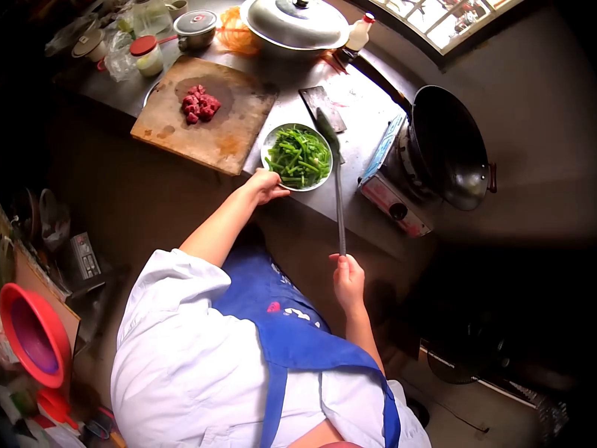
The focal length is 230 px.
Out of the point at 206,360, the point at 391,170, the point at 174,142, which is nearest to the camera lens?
the point at 206,360

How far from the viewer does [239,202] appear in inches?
17.19

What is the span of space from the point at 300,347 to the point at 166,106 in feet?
2.165

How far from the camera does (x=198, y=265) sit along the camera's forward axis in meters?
0.317

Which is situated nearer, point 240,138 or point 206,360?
point 206,360

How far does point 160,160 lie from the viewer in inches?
60.01

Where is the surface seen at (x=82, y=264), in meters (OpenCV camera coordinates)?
(-1.129, 0.221, 0.782)

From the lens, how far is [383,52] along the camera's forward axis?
719mm

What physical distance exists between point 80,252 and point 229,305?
43.23 inches

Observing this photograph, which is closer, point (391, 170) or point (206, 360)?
point (206, 360)

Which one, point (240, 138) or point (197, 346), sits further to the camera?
point (240, 138)

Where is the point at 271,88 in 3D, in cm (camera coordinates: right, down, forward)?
(-7.2, -39.7, 58.1)

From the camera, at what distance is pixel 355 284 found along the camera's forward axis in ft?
1.462

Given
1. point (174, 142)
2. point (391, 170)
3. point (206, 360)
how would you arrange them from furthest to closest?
point (391, 170), point (174, 142), point (206, 360)

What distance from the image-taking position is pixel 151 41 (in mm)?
366

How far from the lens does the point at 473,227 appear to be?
1692 mm

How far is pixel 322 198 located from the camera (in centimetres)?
62.7

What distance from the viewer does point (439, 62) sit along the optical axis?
616mm

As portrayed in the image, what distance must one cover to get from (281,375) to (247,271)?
1.240 ft

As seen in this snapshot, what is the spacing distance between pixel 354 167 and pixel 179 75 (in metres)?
0.603

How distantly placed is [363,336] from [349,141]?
1.776 feet

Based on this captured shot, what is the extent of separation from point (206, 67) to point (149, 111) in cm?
21.3

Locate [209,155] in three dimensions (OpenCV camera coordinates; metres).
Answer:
(-0.225, -0.176, 0.532)
